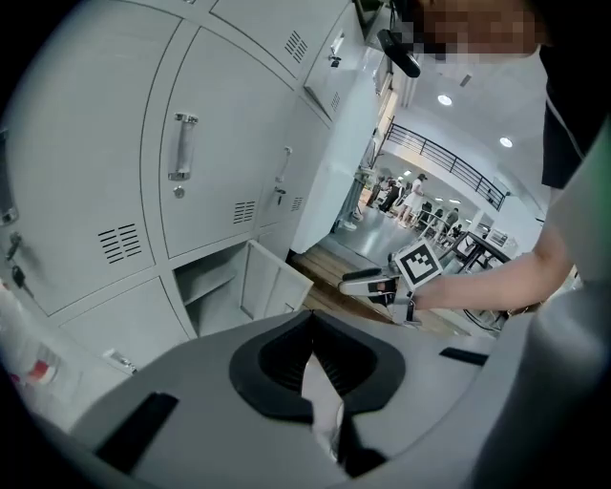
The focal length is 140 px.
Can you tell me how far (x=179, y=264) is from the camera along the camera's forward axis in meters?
0.267

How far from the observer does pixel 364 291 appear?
0.260m

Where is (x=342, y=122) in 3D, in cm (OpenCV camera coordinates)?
(16.1, -54.8, 54.0)

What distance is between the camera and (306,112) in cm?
35.4

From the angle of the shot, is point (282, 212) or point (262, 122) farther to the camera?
point (282, 212)

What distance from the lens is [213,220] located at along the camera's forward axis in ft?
0.999

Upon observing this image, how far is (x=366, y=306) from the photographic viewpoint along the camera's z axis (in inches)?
31.52

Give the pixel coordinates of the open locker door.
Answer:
(271,287)

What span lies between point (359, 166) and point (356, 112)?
605 millimetres

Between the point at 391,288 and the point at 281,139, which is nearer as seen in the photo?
the point at 391,288

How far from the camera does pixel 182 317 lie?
0.333 metres

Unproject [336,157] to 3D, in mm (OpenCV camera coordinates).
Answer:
(145, -419, 640)

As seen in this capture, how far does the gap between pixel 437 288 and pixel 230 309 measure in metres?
0.791

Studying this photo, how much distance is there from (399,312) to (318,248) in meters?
0.940

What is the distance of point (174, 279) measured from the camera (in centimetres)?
26.9

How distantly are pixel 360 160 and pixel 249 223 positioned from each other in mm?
979

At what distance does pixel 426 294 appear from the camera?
213mm

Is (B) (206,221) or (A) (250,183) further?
(A) (250,183)
